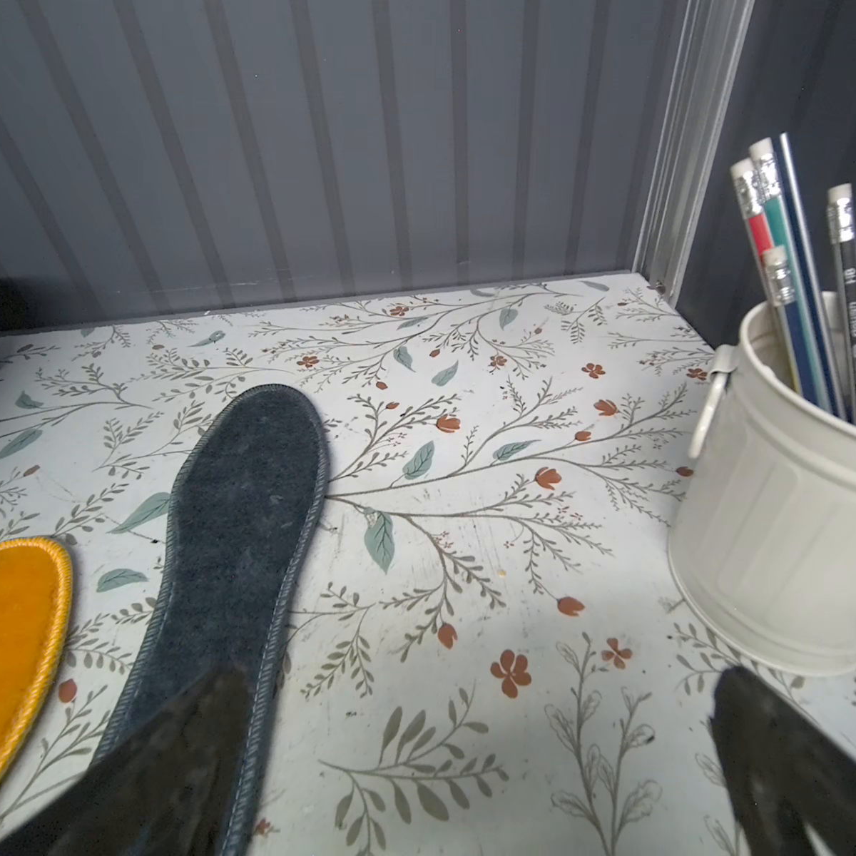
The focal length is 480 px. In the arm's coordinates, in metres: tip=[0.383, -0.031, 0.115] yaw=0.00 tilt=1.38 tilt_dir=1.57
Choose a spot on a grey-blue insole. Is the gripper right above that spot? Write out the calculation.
Grey-blue insole: pixel (242, 533)
Spot straight below the gripper: (481, 850)
Gap right in the image ≈ -0.122 m
Gap up in the image ≈ 0.112 m
Image right, in the arm's axes = (cos(yaw), sin(yaw)) = (cos(0.00), sin(0.00)) = (1.000, 0.000)
Image up, in the arm's axes = (-sin(yaw), cos(yaw)) = (0.000, 1.000)
Move = gap right × image right + gap up × image up = -0.122 × (1.000, 0.000) + 0.112 × (0.000, 1.000) = (-0.122, 0.112) m
New position = tip + move = (0.383, -0.031) + (-0.122, 0.112) = (0.261, 0.081) m
Length of the move = √((-0.122)² + 0.112²) = 0.166 m
Lined up (within 0.02 m)? 0.166 ≥ 0.02, so no
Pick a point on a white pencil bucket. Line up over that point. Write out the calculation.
White pencil bucket: pixel (842, 503)
Spot straight below the gripper: (481, 850)
Gap right in the image ≈ 0.113 m
Gap up in the image ≈ 0.061 m
Image right, in the arm's axes = (cos(yaw), sin(yaw)) = (cos(0.00), sin(0.00)) = (1.000, 0.000)
Image up, in the arm's axes = (-sin(yaw), cos(yaw)) = (0.000, 1.000)
Move = gap right × image right + gap up × image up = 0.113 × (1.000, 0.000) + 0.061 × (0.000, 1.000) = (0.113, 0.061) m
New position = tip + move = (0.383, -0.031) + (0.113, 0.061) = (0.496, 0.030) m
Length of the move = √(0.113² + 0.061²) = 0.128 m
Already lined up (within 0.02 m)? 0.128 ≥ 0.02, so no
